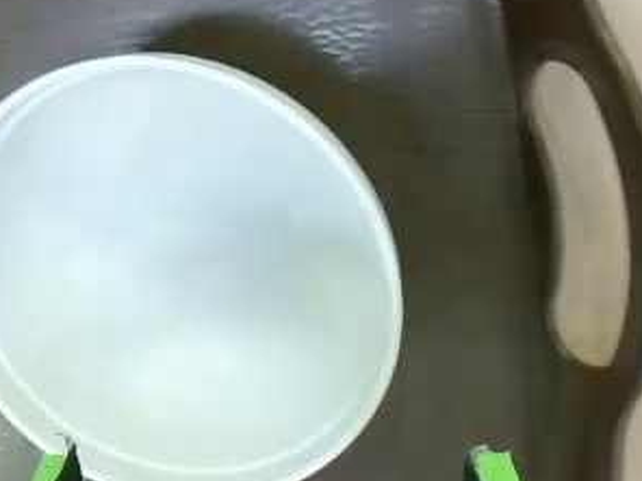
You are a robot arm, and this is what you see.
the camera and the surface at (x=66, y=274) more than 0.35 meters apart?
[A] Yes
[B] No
B

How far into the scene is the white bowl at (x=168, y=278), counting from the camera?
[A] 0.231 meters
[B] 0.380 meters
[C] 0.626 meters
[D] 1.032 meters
A

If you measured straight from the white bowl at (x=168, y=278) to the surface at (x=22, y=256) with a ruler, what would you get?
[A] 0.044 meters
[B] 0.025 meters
A

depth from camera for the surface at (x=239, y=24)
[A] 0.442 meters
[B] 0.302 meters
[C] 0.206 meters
C

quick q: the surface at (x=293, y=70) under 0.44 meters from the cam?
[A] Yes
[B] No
A

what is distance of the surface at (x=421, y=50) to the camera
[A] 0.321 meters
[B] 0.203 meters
B

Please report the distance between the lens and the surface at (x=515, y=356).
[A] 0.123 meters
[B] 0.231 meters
B

